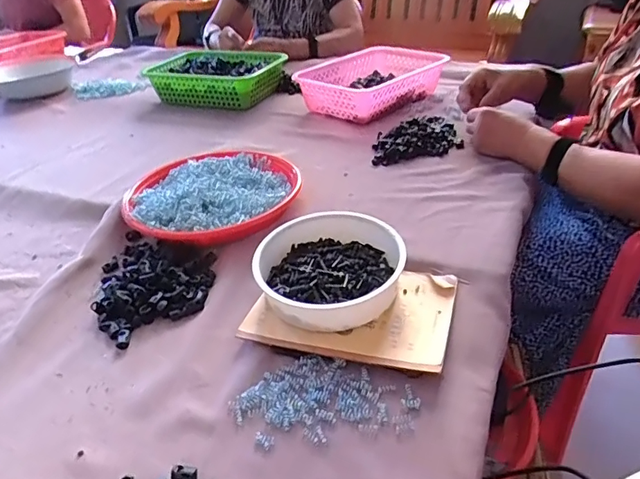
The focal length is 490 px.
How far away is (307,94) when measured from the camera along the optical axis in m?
1.014

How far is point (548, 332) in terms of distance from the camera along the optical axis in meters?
0.803

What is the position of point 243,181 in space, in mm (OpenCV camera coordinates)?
(-114, -88, 729)

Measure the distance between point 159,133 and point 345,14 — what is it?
771 millimetres

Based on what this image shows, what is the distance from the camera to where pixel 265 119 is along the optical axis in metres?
1.021

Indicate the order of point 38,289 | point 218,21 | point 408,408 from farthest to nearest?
point 218,21
point 38,289
point 408,408

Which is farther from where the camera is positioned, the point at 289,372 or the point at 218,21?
the point at 218,21

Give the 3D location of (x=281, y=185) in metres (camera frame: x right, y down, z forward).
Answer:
(-0.057, -0.080, 0.718)

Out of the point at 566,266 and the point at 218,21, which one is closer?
the point at 566,266

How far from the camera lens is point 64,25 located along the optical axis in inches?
73.81

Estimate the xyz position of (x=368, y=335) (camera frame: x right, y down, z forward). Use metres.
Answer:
(0.049, 0.097, 0.492)

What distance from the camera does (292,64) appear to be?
1.448 m

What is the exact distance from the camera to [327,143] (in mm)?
899

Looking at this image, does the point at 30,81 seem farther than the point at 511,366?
Yes

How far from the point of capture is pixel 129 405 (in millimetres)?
454

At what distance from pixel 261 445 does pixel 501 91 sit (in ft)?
2.695

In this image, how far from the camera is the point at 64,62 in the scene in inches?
52.85

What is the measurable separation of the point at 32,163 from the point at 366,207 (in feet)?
2.044

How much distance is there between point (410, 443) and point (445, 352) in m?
0.102

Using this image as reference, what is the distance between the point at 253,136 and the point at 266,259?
421 millimetres

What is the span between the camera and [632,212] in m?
0.647

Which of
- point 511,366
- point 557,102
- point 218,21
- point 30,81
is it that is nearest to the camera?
point 511,366

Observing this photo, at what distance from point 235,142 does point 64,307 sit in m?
0.461
